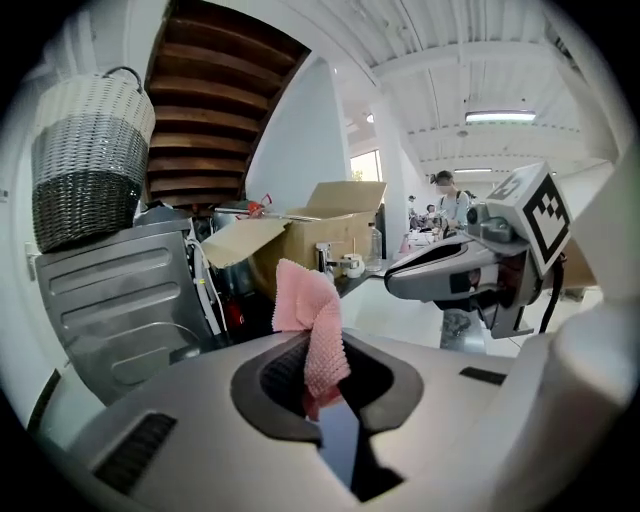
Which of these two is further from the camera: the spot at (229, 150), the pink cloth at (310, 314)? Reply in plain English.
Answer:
The spot at (229, 150) is further.
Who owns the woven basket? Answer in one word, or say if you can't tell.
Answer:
Unknown
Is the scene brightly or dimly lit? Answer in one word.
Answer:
Brightly
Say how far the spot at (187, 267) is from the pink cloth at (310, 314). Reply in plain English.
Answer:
It comes to 0.4 m.
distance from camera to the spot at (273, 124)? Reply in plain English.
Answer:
Close to 1.4 m.
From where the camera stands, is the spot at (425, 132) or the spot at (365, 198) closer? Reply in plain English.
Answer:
The spot at (365, 198) is nearer the lens.
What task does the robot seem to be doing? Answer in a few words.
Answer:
Handling a cloth
